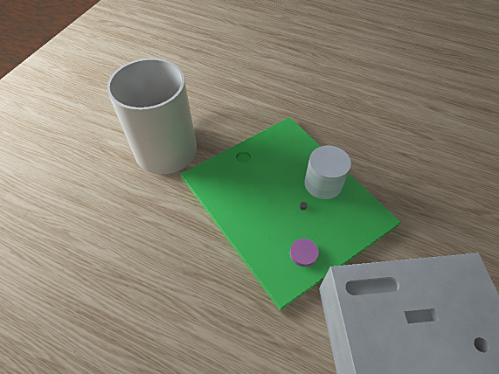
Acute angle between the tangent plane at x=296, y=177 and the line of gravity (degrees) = 90
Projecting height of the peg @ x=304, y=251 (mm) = 7
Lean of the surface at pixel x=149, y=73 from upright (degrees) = 0
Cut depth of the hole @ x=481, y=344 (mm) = 17
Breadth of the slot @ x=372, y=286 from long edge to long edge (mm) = 14
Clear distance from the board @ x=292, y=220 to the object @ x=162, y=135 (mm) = 12
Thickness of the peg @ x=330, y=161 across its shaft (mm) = 47
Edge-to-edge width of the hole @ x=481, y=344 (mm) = 12
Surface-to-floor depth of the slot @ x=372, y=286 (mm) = 5
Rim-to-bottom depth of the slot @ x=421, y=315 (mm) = 8
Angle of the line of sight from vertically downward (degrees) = 35
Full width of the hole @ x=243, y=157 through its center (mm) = 20
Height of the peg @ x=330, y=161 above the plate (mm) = 44
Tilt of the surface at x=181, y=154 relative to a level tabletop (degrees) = 90
